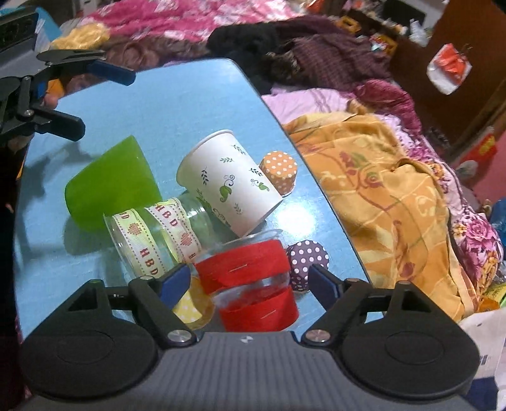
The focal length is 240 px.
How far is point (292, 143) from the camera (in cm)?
30.7
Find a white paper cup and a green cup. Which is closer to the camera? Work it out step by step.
White paper cup: at (218, 171), depth: about 19.7 cm
Green cup: at (116, 183), depth: about 17.3 cm
Compare the depths: 17.3 < 19.7
Closer: green cup
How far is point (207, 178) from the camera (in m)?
0.20
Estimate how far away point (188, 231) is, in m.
0.17
